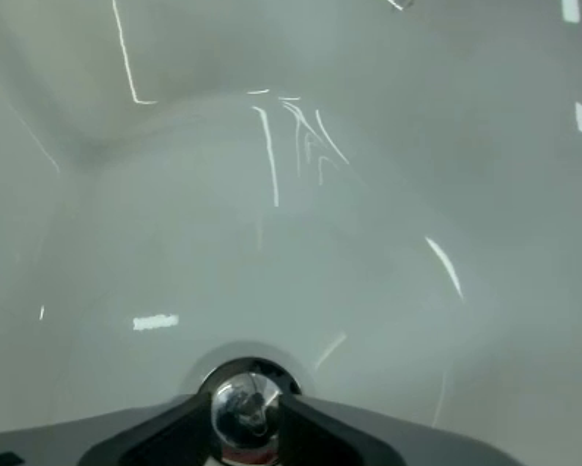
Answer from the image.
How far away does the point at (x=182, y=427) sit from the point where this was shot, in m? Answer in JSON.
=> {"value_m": 0.058}
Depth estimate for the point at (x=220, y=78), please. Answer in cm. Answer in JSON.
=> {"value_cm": 49.1}
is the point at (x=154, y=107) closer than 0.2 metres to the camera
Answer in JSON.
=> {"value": false}
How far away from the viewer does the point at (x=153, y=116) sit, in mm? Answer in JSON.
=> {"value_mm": 412}
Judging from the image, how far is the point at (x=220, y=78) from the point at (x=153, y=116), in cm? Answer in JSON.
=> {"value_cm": 19.1}
